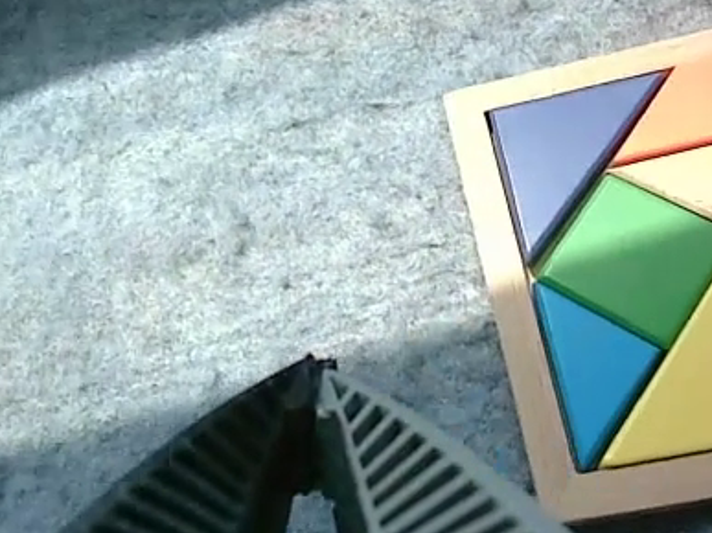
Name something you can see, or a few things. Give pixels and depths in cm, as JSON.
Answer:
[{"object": "purple triangle", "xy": [565, 142], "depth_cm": 23.3}, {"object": "square wooden tray", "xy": [492, 263], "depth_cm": 22.0}, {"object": "green square", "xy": [641, 258], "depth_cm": 21.2}, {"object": "grey covered worktop", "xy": [91, 149], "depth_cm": 27.3}, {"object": "small blue triangle", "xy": [593, 372], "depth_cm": 20.1}]

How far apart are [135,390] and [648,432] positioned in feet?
0.441

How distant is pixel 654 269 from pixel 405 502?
0.136 metres

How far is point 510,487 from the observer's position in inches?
3.84

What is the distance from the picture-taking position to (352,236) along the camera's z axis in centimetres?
24.2

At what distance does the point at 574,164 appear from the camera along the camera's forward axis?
9.00 inches

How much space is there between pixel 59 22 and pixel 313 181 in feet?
0.410

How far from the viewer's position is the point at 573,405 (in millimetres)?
199

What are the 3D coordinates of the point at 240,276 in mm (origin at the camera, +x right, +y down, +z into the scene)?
(-34, 3, 242)

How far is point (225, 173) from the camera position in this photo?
0.850 feet

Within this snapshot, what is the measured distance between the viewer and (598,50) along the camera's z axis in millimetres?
255

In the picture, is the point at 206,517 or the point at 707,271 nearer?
the point at 206,517

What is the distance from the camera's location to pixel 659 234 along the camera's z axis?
0.700ft

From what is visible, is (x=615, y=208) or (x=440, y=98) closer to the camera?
(x=615, y=208)

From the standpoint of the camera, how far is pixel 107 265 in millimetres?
251

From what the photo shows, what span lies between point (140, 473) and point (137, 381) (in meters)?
0.136

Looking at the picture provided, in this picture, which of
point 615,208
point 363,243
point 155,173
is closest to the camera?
point 615,208

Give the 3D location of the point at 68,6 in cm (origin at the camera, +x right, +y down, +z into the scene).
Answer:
(-10.6, -9.6, 30.6)
